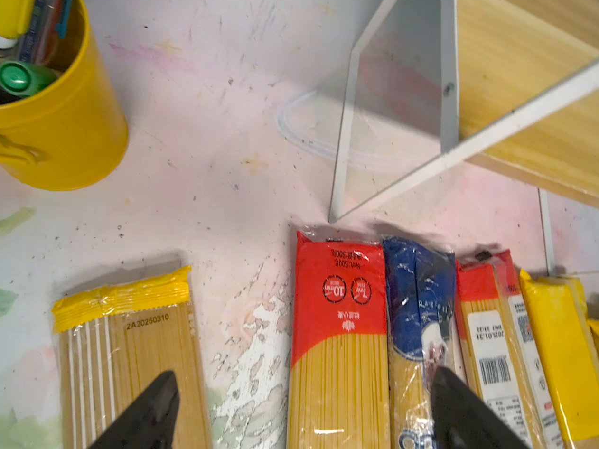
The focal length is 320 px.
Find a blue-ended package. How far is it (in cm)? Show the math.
Pixel: (420, 269)
Edges: (390, 347), (452, 345)
Span in pixels = sqrt((452 - 390)^2 + (347 - 345)^2) = 62 px
Real span: about 5.6 cm
Depth = focal length * real span / span in pixels = 320 * 5.6 / 62 = 28.9 cm
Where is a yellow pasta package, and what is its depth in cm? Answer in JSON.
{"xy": [126, 332], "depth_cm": 21.9}
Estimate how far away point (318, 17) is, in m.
0.389
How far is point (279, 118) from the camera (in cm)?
33.0
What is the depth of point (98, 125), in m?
0.213
